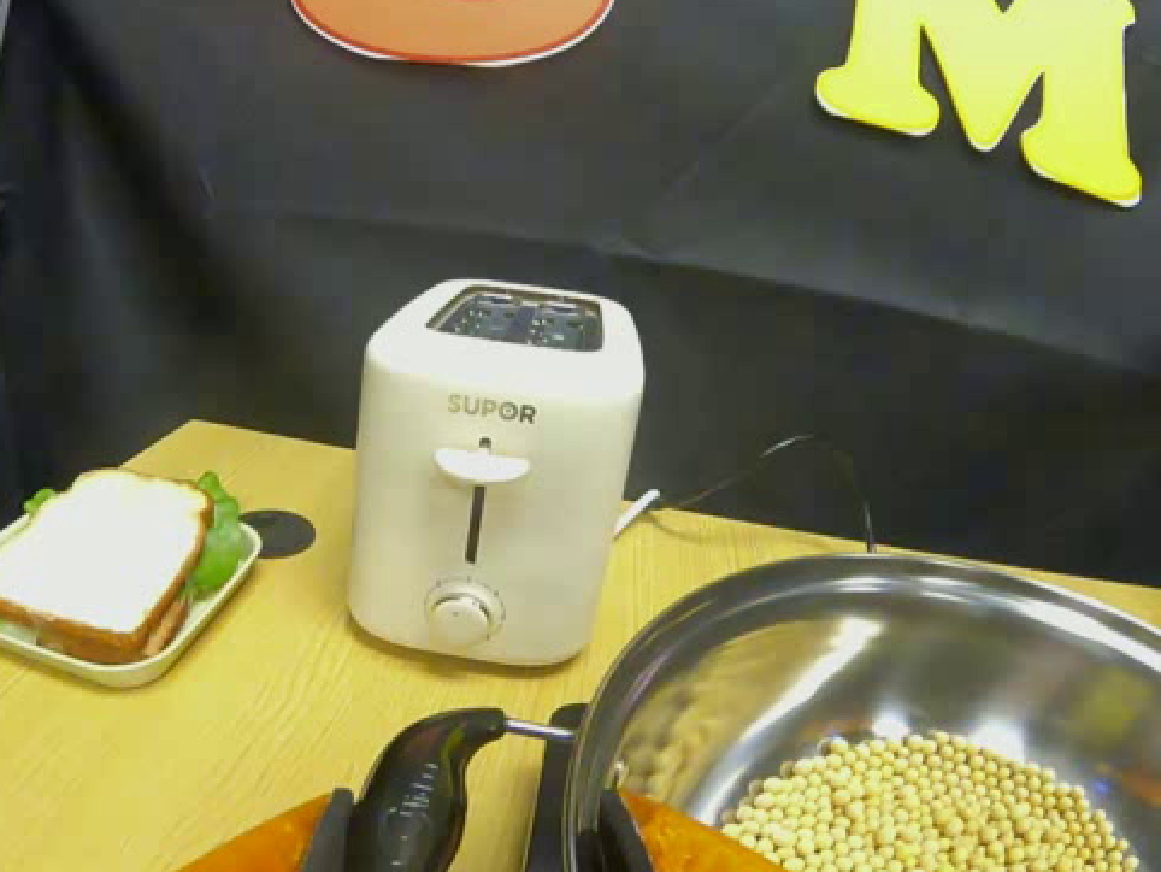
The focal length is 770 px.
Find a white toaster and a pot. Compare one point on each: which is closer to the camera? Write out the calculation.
White toaster: at (499, 393), depth ≈ 29.0 cm
Pot: at (853, 646), depth ≈ 23.4 cm
Comparison: 23.4 < 29.0
Closer to the camera: pot
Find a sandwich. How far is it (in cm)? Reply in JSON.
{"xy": [126, 550], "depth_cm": 33.1}
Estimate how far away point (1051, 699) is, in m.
0.221
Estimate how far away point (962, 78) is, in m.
0.486
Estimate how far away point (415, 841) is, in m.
0.123
